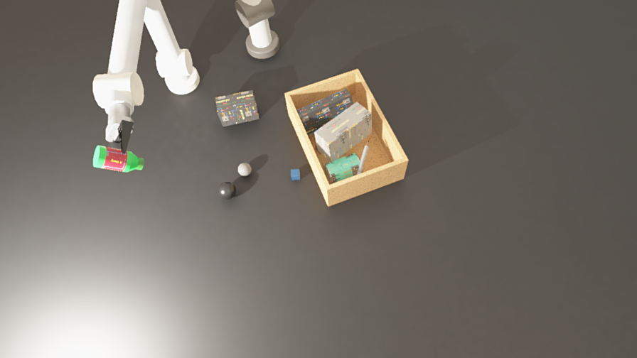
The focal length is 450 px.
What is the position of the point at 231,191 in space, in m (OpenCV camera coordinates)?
(-0.272, 0.039, 1.403)

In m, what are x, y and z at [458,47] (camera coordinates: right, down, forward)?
(0.522, -0.493, 1.681)

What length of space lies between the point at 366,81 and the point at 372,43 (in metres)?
0.183

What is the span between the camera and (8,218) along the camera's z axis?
1452 millimetres

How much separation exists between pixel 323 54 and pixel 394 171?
0.595 m

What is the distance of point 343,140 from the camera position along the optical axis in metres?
1.357

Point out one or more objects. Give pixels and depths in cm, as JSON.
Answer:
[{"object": "box", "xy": [237, 108], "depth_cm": 150.9}, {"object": "can", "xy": [342, 168], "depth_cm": 138.7}]

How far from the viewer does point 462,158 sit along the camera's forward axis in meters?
1.467

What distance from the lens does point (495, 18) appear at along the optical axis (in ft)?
5.695

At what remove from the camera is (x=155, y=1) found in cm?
135.1

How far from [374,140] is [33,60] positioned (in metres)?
1.367

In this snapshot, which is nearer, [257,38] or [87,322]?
[87,322]

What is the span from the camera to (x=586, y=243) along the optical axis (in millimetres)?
1317

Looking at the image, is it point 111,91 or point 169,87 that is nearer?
point 111,91

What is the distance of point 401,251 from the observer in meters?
1.334

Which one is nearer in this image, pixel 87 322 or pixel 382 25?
pixel 87 322

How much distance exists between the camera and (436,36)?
1710mm

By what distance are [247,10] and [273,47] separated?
199 millimetres
